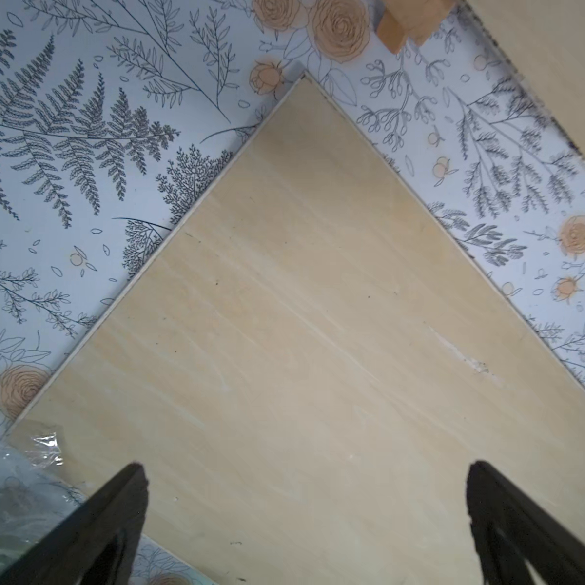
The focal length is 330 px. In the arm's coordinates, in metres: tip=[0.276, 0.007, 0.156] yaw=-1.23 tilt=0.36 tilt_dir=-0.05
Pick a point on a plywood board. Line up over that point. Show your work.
Plywood board: at (309, 362)
Spot straight below the gripper: (274, 336)
Offset right in the image: about 0.026 m
Offset up in the image: about -0.020 m
Image right, in the arm's axes = (cos(yaw), sin(yaw)) = (cos(-1.23), sin(-1.23)) = (0.334, -0.942)
Image up, in the arm's axes = (-sin(yaw), cos(yaw)) = (0.942, 0.334)
Move = offset right * image right + offset up * image up = 0.026 * (0.334, -0.942) + (-0.020) * (0.942, 0.334) = (-0.010, -0.031) m
Goal = tip + move = (0.276, 0.007) + (-0.010, -0.031) = (0.266, -0.024) m
Distance to move = sqrt((-0.010)^2 + (-0.031)^2) = 0.033 m
Lined up already (within 0.02 m)? 0.033 >= 0.02, so no
